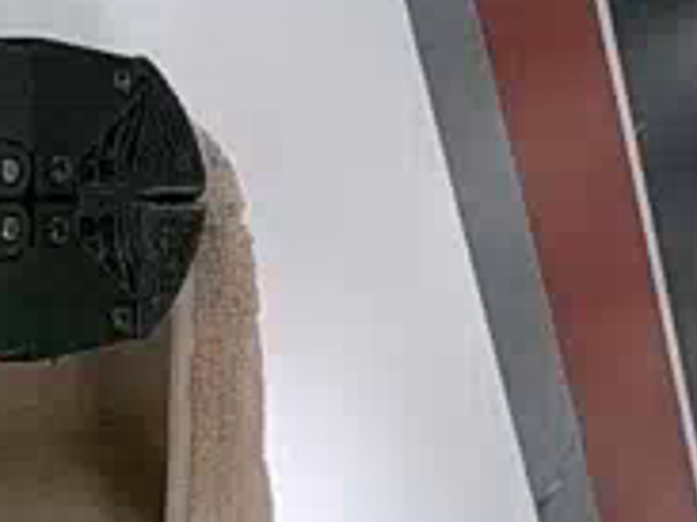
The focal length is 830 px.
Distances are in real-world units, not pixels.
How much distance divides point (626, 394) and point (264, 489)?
256.1cm

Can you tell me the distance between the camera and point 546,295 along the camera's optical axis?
2.31m

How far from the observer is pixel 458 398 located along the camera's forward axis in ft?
1.75

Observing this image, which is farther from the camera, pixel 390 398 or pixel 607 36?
pixel 607 36

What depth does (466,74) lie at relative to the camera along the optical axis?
6.757 ft

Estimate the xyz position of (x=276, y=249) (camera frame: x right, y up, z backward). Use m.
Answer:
(-0.034, 0.007, -0.429)

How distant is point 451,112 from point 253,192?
1640mm

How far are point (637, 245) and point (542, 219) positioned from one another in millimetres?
761

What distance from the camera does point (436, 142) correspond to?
52.6 cm

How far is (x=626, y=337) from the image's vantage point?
9.053 ft

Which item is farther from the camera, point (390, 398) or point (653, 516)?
point (653, 516)

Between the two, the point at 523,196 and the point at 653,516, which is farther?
the point at 653,516

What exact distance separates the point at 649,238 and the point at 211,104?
2864mm

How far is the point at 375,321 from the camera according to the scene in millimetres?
479

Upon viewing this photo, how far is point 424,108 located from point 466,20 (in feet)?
5.46

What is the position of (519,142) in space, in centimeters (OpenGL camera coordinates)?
(48.2, 33.1, -225.3)

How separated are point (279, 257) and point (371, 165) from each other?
0.09m

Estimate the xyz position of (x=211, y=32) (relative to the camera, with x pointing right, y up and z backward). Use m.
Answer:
(-0.065, 0.111, -0.406)

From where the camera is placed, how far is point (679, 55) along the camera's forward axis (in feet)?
11.34

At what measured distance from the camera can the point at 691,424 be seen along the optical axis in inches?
126.17

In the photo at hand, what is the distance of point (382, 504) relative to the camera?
1.561ft

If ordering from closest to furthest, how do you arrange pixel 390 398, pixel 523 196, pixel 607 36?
pixel 390 398, pixel 523 196, pixel 607 36

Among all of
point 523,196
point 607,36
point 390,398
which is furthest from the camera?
point 607,36
